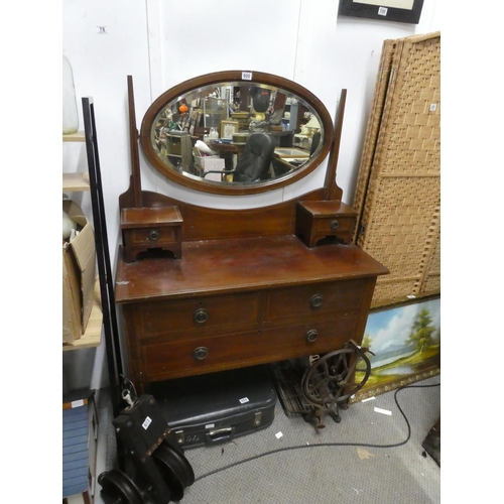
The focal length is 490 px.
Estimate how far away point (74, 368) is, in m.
2.356
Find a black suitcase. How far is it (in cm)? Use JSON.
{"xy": [216, 405], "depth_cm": 219.8}
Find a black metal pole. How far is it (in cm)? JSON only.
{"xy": [104, 254], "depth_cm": 191.0}
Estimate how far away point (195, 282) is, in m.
1.858
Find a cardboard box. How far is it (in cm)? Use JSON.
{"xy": [78, 275], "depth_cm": 170.2}
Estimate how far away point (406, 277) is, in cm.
250.5
